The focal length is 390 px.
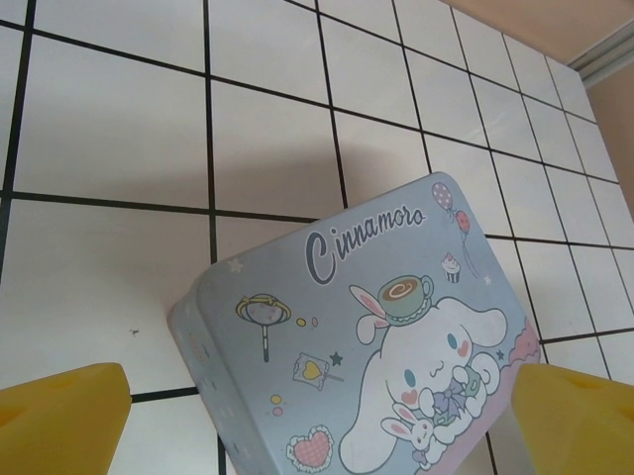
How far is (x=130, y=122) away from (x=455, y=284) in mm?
208

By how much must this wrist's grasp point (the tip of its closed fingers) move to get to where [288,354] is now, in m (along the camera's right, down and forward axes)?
(-0.012, 0.011, 0.059)

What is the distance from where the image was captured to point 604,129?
2.016 ft

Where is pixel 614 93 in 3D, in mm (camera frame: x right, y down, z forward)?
(479, -234, 620)

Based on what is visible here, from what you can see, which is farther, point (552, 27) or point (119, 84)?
point (552, 27)

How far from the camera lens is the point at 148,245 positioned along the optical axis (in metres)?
0.212

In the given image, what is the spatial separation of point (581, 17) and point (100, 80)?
0.654 m

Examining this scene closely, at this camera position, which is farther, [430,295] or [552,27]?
[552,27]

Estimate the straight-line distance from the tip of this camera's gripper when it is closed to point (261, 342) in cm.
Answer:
6.0

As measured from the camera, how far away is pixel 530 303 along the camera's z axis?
0.366m

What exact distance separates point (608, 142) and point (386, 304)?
2.051 feet

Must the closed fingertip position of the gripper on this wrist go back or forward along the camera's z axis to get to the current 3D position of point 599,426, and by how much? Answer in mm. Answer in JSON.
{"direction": "back", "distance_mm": 27}

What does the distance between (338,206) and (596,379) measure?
0.715 feet

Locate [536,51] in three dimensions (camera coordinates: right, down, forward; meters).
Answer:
(0.319, -0.271, 0.560)

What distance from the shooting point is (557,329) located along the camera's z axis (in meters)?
0.374

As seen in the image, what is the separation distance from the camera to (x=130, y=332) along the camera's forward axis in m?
0.195

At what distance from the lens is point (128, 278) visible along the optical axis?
202 millimetres

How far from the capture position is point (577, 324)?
0.394 m

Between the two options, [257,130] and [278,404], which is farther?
[257,130]

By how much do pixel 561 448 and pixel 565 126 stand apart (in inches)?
22.51

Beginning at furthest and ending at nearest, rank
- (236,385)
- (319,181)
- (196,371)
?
(319,181) → (196,371) → (236,385)

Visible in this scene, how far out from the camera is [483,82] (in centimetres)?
45.4

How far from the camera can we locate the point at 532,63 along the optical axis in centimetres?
54.0

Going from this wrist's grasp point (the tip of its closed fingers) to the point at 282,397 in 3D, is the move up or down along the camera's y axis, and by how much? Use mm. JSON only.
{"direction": "down", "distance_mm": 25}

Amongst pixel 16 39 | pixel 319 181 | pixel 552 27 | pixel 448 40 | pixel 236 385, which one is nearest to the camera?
pixel 236 385

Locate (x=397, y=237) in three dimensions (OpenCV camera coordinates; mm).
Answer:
(42, -1, 201)

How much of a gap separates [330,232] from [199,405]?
11.3 cm
